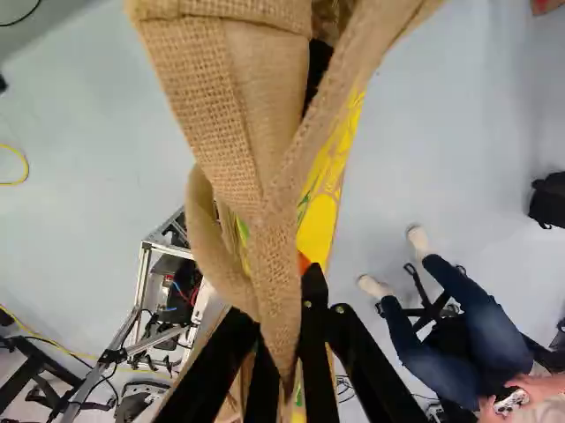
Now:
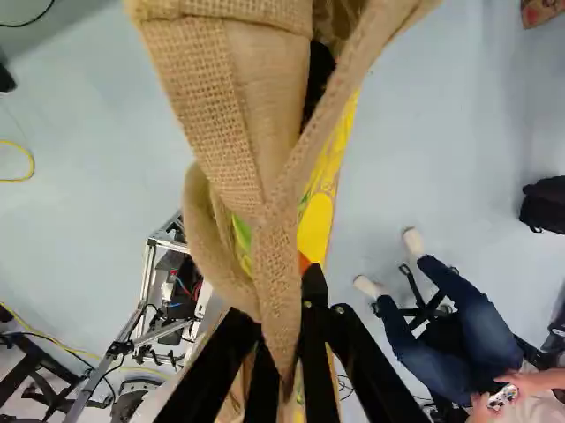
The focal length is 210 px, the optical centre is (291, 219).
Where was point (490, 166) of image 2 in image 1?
[498, 161]
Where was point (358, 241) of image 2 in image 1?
[361, 240]
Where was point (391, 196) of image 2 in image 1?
[395, 195]
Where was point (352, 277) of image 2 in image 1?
[355, 277]
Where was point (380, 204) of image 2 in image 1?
[384, 203]
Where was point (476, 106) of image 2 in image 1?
[483, 99]
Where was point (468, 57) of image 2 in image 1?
[474, 48]
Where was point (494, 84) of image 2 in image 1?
[502, 76]
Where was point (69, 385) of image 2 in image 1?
[72, 388]
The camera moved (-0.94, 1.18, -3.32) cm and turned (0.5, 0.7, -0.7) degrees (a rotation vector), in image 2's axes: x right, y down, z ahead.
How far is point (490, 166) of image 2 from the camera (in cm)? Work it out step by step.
Match in image 1: (498, 161)
Lens distortion: small
Without the rotation = (498, 161) rotated by (-0.5, -0.7, 0.7) degrees = (493, 166)
Disparity in x = 493 - 490 = 3 px, too small to triangulate
Depth: about 125.7 cm
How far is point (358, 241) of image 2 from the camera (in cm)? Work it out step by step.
Match in image 1: (361, 240)
Lens distortion: small
Without the rotation = (361, 240) rotated by (-0.5, -0.7, 0.7) degrees = (358, 243)
Disparity in y = 243 - 241 = 2 px, too small to triangulate
Depth: about 134.5 cm
